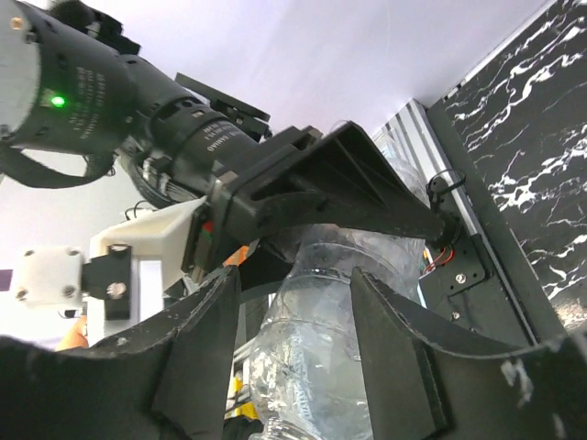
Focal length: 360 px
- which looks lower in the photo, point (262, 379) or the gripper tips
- point (262, 379)
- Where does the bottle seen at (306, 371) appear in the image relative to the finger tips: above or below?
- below
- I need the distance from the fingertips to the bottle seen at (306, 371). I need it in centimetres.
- approximately 4 cm
